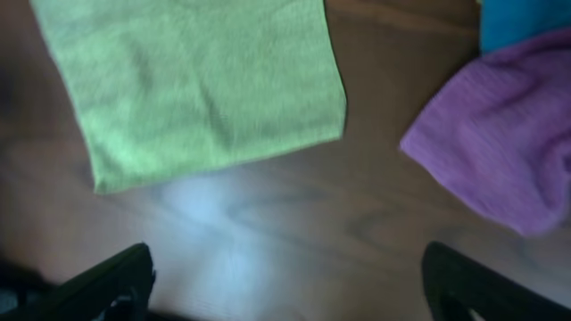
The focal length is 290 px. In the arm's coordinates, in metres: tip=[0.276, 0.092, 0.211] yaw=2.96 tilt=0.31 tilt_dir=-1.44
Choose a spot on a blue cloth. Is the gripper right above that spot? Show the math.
Blue cloth: pixel (516, 19)
Spot straight below the gripper: (304, 163)
Gap right in the picture: about 0.179 m
Gap up in the picture: about 0.132 m
Picture right, in the arm's axes = (cos(yaw), sin(yaw)) = (cos(2.96), sin(2.96)) = (-0.984, 0.181)
Picture up, in the arm's axes = (-sin(yaw), cos(yaw)) = (-0.181, -0.984)
Move = gap right * picture right + gap up * picture up = 0.179 * (-0.984, 0.181) + 0.132 * (-0.181, -0.984) = (-0.200, -0.097) m
New position = tip + move = (0.276, 0.092) + (-0.200, -0.097) = (0.076, -0.005) m
Distance to move = sqrt((-0.200)^2 + (-0.097)^2) = 0.222 m
Lined up (within 0.02 m)? 0.222 >= 0.02, so no
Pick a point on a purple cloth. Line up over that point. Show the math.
Purple cloth: pixel (486, 138)
Spot straight below the gripper: (304, 163)
Gap right in the picture: about 0.161 m
Gap up in the picture: about 0.031 m
Picture right, in the arm's axes = (cos(yaw), sin(yaw)) = (cos(2.96), sin(2.96)) = (-0.984, 0.181)
Picture up, in the arm's axes = (-sin(yaw), cos(yaw)) = (-0.181, -0.984)
Move = gap right * picture right + gap up * picture up = 0.161 * (-0.984, 0.181) + 0.031 * (-0.181, -0.984) = (-0.164, -0.001) m
New position = tip + move = (0.276, 0.092) + (-0.164, -0.001) = (0.112, 0.091) m
Distance to move = sqrt((-0.164)^2 + (-0.001)^2) = 0.164 m
Lined up already (within 0.02 m)? 0.164 >= 0.02, so no
